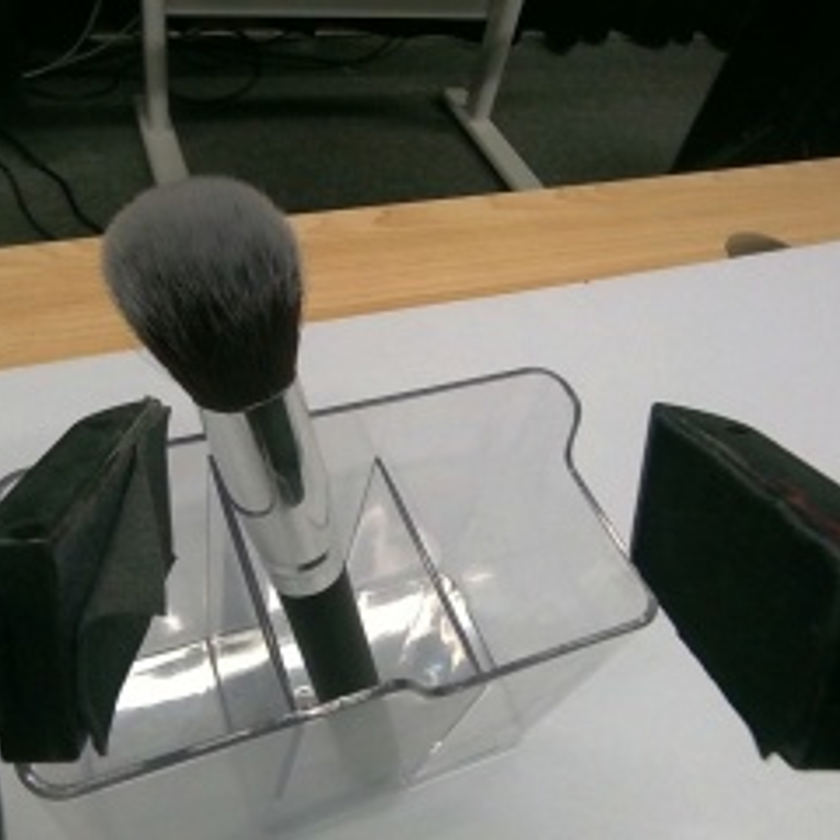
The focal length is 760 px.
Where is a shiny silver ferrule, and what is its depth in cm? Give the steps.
Position in the image: (264, 446)
Edge pixels: (234, 510), (327, 479)
Span in the image = sqrt((327 - 234)^2 + (510 - 479)^2) = 98 px
True span: about 1.9 cm
Distance = focal length * true span / span in the image = 760 * 1.9 / 98 = 14.7 cm
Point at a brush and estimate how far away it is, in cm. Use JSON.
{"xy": [201, 271], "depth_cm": 11.6}
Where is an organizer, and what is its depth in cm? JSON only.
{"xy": [502, 593], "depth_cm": 20.9}
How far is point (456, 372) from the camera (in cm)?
32.0
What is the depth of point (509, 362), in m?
0.328
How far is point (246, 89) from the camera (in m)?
1.745
